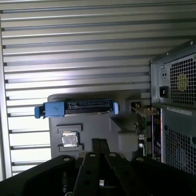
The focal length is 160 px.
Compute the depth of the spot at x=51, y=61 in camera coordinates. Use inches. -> ~14.5 in
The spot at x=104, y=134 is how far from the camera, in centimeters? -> ~37.5 cm
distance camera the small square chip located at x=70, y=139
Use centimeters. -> ~35.8 cm
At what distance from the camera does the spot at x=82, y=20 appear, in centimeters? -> ~37.0 cm
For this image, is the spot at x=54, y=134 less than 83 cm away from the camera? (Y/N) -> Y
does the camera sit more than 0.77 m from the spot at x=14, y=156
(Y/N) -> N
